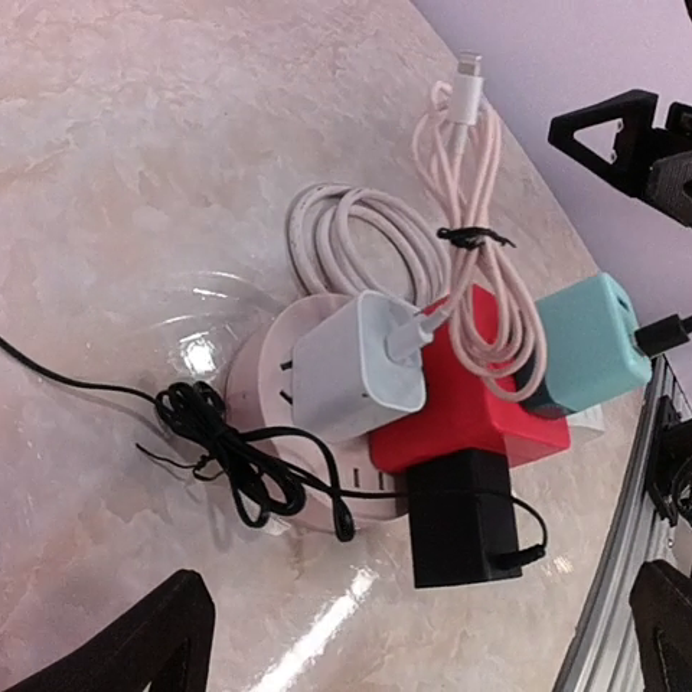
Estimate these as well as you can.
> Suppose the teal plug at column 596, row 364 stays put and the gripper edges right from the camera's view. Does the gap between them shrink?
yes
> If the teal plug at column 596, row 364's image x-coordinate (increasing rightward) were mistakenly reported using the white plug at column 352, row 389's, would the value be too large or too small?
too small
